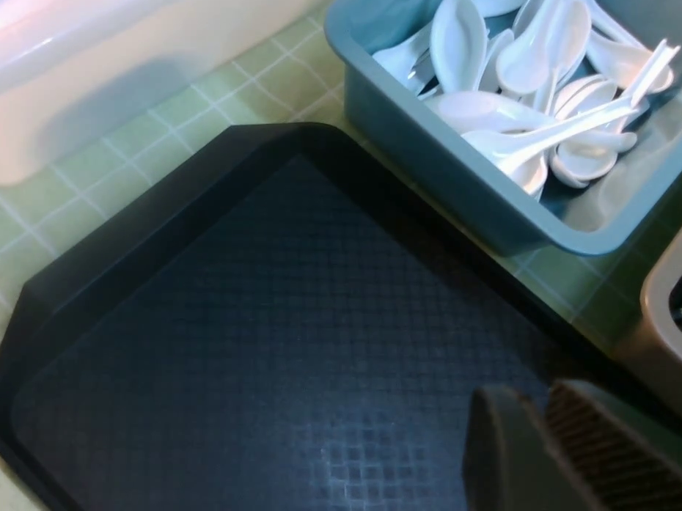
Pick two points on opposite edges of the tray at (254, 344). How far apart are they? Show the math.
Real span ≈ 34.4 cm
Edges: (12, 317), (557, 317)
Apparent span = 557 - 12 = 545 px
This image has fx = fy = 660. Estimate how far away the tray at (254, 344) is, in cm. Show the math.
Distance from the camera = focal length * real span / apparent span = 660 * 34.4 / 545 = 41.7 cm
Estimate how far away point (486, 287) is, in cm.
46.2
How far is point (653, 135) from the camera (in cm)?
48.6
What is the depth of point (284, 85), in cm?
50.3
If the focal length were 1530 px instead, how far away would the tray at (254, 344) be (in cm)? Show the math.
Distance from the camera = focal length * real span / apparent span = 1530 * 34.4 / 545 = 96.6 cm
